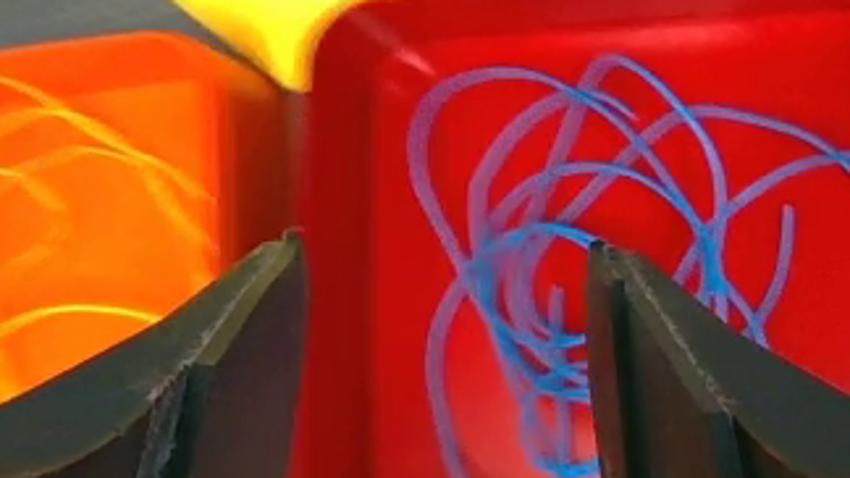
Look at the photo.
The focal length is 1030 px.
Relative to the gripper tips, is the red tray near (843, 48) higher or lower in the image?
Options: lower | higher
higher
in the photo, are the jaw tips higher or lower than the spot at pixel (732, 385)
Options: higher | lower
higher
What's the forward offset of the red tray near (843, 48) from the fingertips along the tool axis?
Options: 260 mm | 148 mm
148 mm
